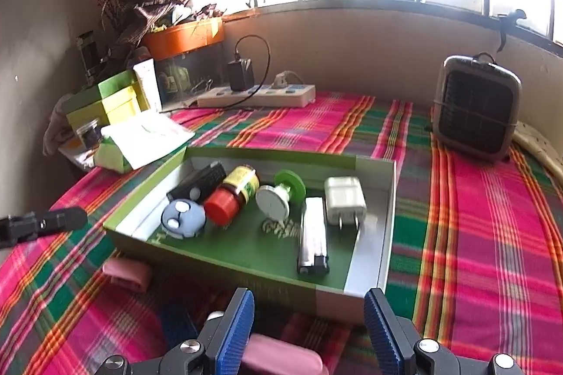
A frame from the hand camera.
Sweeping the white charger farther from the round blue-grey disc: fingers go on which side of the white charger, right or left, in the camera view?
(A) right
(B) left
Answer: B
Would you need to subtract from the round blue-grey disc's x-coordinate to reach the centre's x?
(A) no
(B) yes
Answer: A
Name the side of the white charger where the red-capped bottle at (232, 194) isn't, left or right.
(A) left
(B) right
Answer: B
